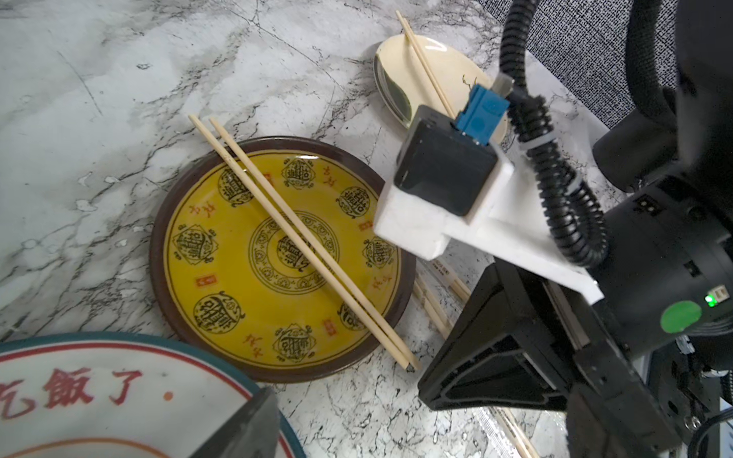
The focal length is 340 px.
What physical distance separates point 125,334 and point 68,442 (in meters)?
0.04

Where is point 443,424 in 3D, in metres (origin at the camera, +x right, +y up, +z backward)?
(0.047, -0.109, -0.207)

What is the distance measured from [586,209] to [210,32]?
29.2 cm

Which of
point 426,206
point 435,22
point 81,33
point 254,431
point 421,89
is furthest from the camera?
point 435,22

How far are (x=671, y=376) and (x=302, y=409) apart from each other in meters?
0.31

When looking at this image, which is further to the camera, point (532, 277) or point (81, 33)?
point (81, 33)

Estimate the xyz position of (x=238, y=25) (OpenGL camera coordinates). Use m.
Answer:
(-0.103, 0.158, -0.292)

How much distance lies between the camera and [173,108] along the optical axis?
24.2 centimetres

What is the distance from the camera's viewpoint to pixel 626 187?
1.222ft

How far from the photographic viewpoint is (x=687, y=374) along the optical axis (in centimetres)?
26.6

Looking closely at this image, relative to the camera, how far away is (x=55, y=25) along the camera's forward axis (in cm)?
24.1

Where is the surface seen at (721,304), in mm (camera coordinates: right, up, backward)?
(133, -27, -111)

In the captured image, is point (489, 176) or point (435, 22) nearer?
point (489, 176)

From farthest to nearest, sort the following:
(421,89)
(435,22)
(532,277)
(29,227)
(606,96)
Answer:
(606,96) > (435,22) > (421,89) > (29,227) > (532,277)

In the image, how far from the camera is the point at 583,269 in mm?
120

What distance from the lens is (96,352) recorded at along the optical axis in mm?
160

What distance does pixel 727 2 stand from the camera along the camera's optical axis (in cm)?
6.7

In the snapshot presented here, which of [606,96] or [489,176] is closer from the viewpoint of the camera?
[489,176]

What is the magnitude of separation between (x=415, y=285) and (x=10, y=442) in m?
0.19

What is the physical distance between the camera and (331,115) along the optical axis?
28.2 centimetres

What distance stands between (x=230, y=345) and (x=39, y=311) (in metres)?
0.08

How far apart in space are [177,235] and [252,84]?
0.13m

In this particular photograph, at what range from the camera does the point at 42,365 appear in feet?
0.51
